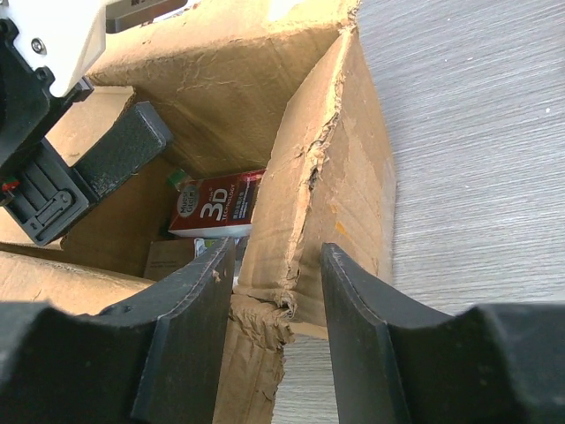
> How far does the camera sit from the point at (319, 344)? Round it.
That's 28 centimeters.
> How far does the camera sit from the point at (229, 102)? Round it.
Its depth is about 25 centimeters.
> So how far away from us is the point at (205, 210) in this picture? Round it.
It's roughly 33 centimeters from the lens.
> Give me the range from the camera to the point at (312, 66). Round it.
The point at (312, 66) sits about 21 centimeters away.
> Range to the point at (279, 174)? Round it.
I'd estimate 19 centimeters.
> Which has the larger depth value, the point at (46, 186) or the point at (279, 355)?
The point at (46, 186) is more distant.
